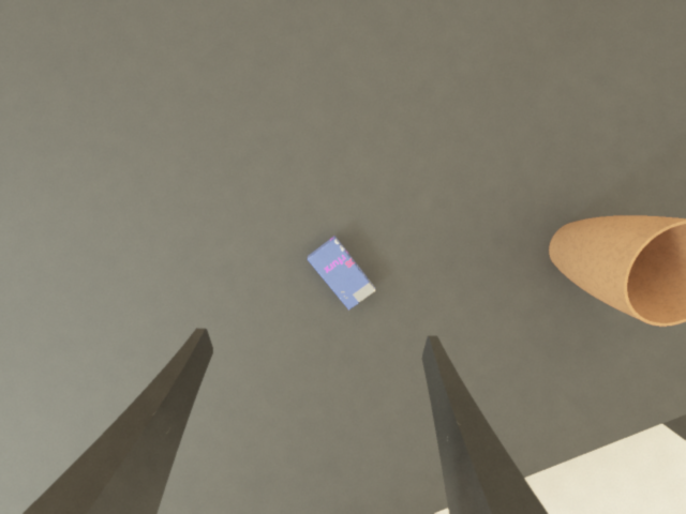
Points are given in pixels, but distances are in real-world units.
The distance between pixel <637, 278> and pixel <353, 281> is 215 mm.
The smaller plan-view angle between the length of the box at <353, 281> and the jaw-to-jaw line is 51°.
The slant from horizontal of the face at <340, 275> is 0°.
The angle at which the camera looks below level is 76°.
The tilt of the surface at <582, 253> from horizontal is 84°.
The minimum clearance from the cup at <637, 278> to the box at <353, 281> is 146 mm.
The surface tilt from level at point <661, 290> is 86°.
